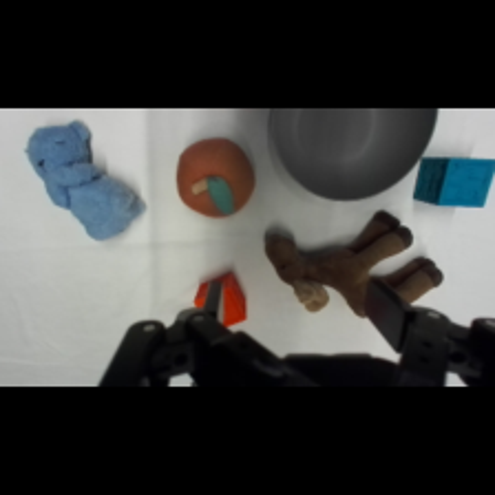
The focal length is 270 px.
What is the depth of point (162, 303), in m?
0.436
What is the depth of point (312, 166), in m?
0.349
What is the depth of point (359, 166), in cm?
35.2
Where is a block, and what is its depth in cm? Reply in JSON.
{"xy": [460, 182], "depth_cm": 32.1}
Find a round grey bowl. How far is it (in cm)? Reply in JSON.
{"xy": [334, 153], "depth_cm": 35.7}
